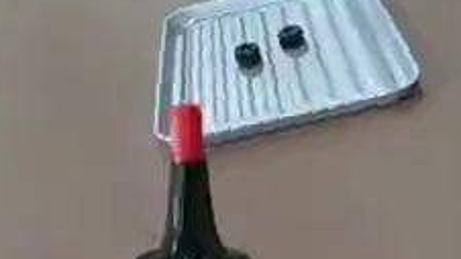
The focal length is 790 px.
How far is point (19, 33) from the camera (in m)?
0.87
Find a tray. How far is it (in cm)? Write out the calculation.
Pixel: (353, 66)
Edge pixels: (157, 84), (396, 30)
Size in pixels = sqrt((396 - 157)^2 + (84 - 30)^2) = 245 px
Physical size ≈ 20.0 cm
Distance = focal length * physical size / size in pixels = 790 * 20.0 / 245 = 64.5 cm
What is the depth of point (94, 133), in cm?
62.8
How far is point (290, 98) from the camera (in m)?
0.59
